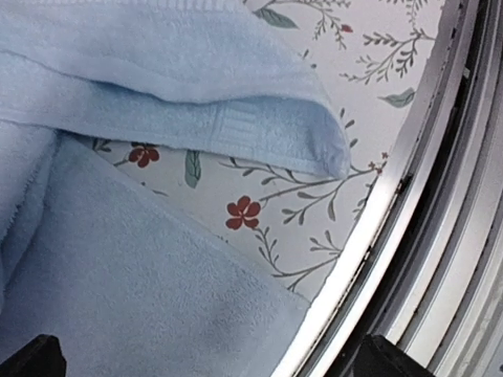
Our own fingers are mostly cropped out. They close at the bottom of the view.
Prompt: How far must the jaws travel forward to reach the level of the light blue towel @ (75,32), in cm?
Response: 14.2

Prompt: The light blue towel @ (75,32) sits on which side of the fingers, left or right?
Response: left

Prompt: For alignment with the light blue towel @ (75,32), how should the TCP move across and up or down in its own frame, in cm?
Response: 7.8 to the left, 8.4 up

